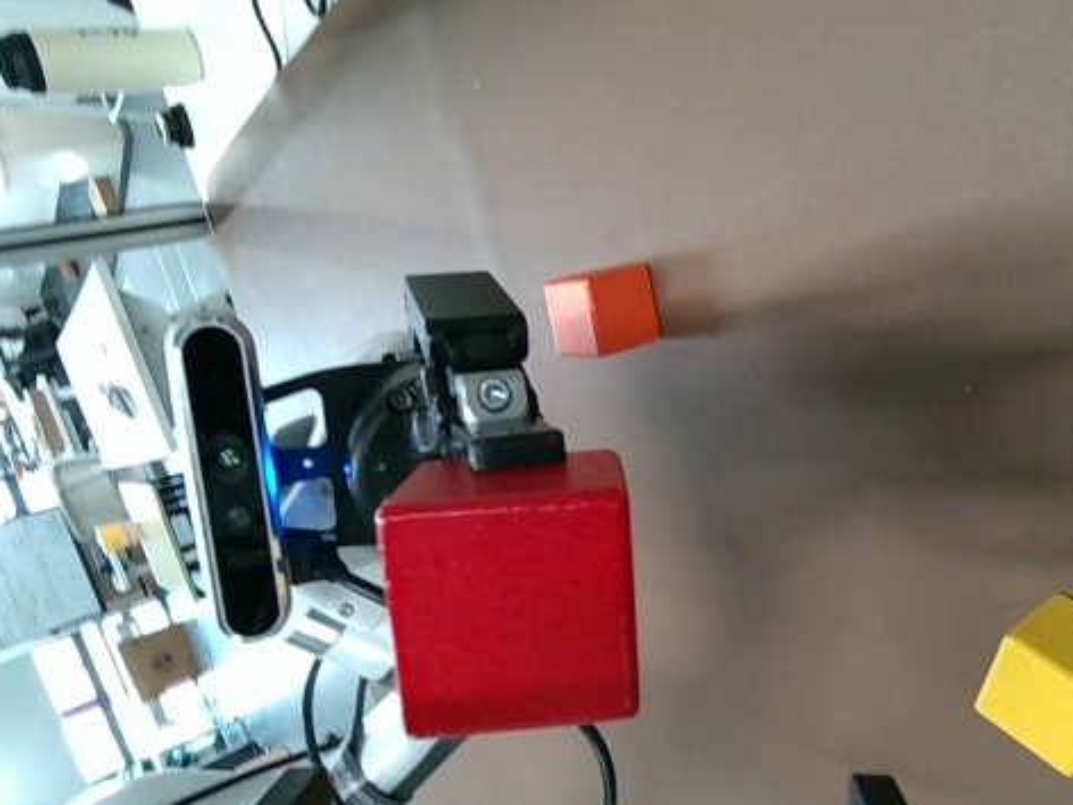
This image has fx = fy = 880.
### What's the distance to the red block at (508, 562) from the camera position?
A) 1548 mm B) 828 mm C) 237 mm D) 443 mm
C

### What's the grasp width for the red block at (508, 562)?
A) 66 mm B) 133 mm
A

